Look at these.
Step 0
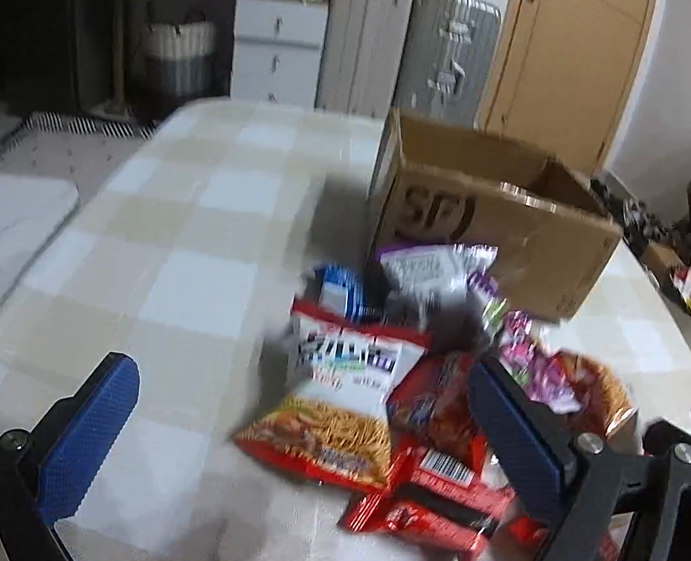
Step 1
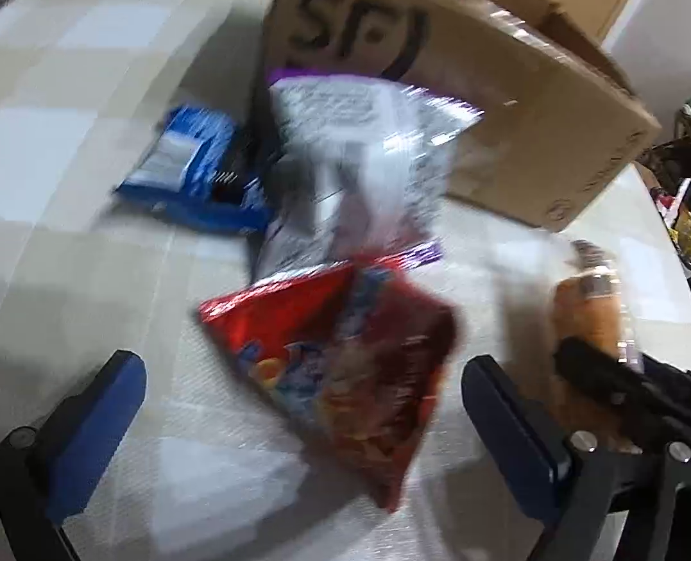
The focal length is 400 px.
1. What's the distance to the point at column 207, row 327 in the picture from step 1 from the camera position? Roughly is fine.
It's about 15 centimeters away.
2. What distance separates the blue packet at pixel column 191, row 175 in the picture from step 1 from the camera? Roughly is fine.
It's roughly 15 centimeters from the lens.
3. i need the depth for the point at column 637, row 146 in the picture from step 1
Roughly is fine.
It's roughly 16 centimeters from the lens.
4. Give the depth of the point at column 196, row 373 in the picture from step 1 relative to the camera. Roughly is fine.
It's about 14 centimeters away.
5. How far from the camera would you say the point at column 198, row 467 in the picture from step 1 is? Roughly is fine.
13 centimeters, roughly.
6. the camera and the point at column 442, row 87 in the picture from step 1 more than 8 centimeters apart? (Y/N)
Y
